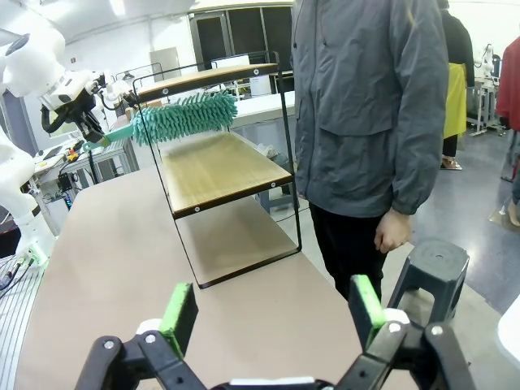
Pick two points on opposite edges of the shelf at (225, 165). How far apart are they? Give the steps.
Physical size ≈ 19.8 cm
Opposite edges: (167, 184), (261, 154)
Size in the image = sqrt((261 - 167)^2 + (184 - 154)^2) = 99 px
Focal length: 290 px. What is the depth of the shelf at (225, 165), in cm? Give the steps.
Depth = focal length * physical size / size in the image = 290 * 19.8 / 99 = 58.0 cm
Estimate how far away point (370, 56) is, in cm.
48.8
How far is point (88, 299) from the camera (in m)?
0.50
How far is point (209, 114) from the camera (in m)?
0.76
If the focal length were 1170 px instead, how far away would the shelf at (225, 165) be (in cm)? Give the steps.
Depth = focal length * physical size / size in the image = 1170 * 19.8 / 99 = 234.0 cm
